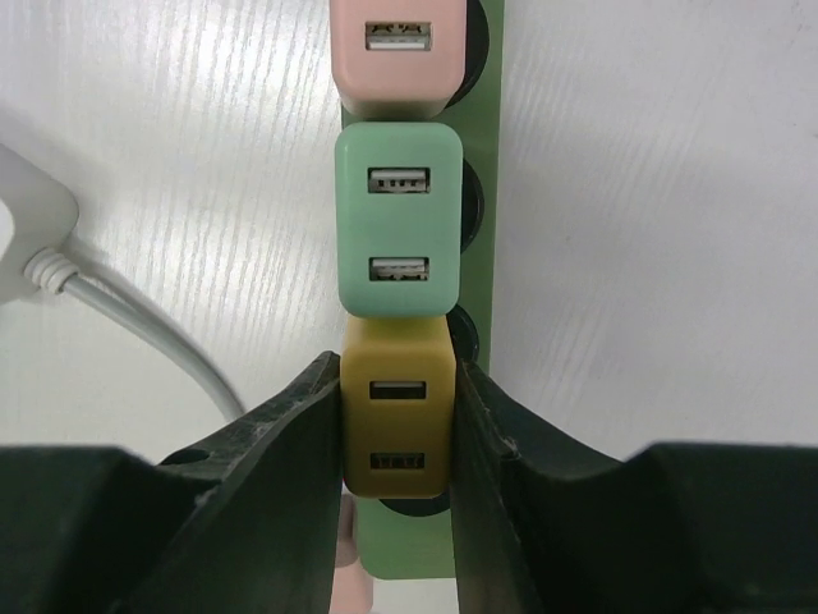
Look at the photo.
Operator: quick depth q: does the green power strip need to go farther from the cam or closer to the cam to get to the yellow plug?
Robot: Closer.
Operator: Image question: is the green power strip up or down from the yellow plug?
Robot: Down.
